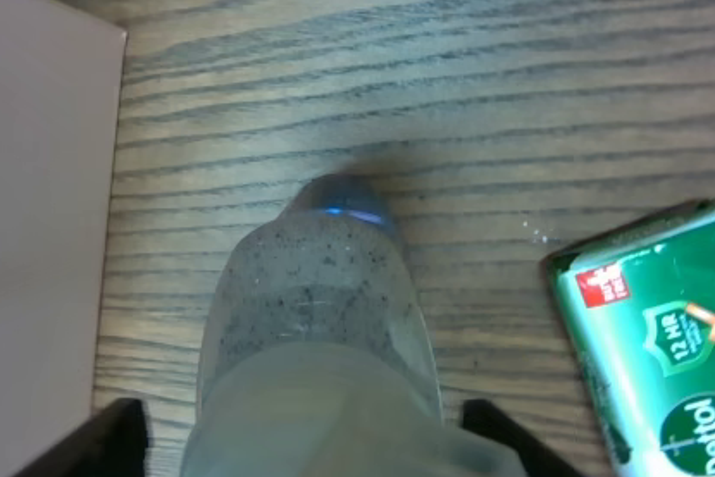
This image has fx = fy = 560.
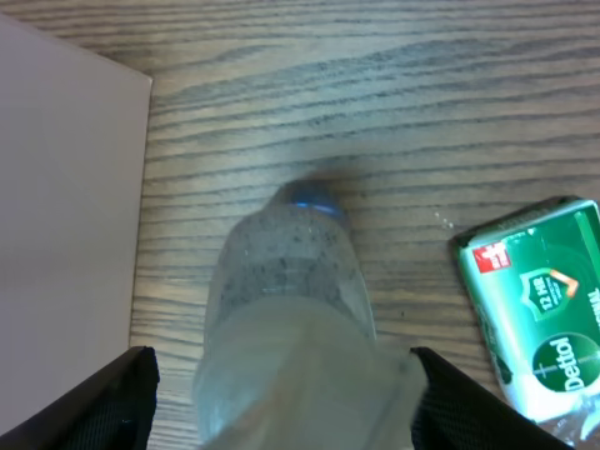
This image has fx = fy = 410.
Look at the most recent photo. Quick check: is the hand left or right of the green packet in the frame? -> left
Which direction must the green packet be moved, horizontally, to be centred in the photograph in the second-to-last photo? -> left
